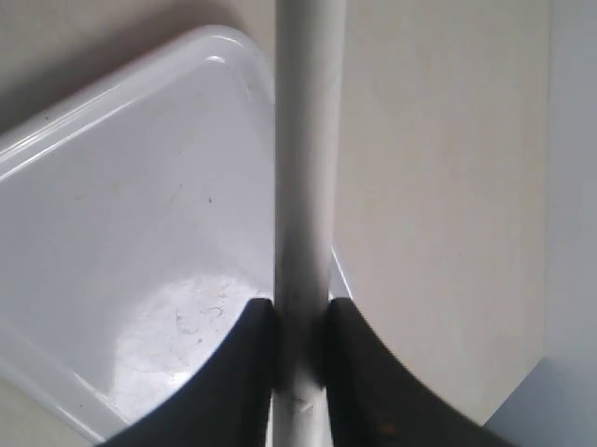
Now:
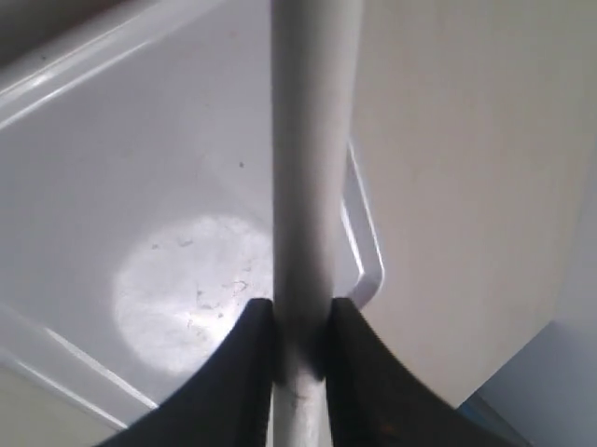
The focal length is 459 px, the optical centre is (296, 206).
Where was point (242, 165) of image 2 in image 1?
[210, 200]
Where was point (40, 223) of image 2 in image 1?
[40, 252]
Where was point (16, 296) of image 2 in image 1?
[19, 317]
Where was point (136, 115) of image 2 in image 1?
[117, 162]
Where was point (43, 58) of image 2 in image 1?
[44, 119]
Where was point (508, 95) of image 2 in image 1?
[447, 138]
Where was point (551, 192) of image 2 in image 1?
[512, 226]
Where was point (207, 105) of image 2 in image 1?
[176, 153]
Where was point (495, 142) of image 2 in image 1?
[444, 180]
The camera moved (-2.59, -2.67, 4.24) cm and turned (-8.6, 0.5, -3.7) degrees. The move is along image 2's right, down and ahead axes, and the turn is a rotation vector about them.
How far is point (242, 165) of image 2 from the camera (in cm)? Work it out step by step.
Same point in image 1: (210, 200)
Lens distortion: small
With the camera's turn undone = (210, 200) rotated by (8.6, -0.5, 3.7) degrees = (207, 125)
Shift in y = 125 - 165 = -40 px
Pixels from centre = 125 - 206 = -81 px
Depth = (focal length * move down - pixels from centre * move ahead) / shift = (459 * (-2.67) - (-81) * 4.24) / (-40) = (-1225.53 - (-343.44)) / (-40) = -882.09 / (-40) = 22.1 cm
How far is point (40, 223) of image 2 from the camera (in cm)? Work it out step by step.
Same point in image 1: (40, 252)
Lens distortion: small
With the camera's turn undone = (40, 252) rotated by (8.6, -0.5, 3.7) degrees = (35, 166)
Shift in y = 166 - 223 = -57 px
Pixels from centre = 166 - 206 = -40 px
Depth = (focal length * move down - pixels from centre * move ahead) / shift = (459 * (-2.67) - (-40) * 4.24) / (-57) = (-1225.53 - (-169.6)) / (-57) = -1055.93 / (-57) = 18.5 cm
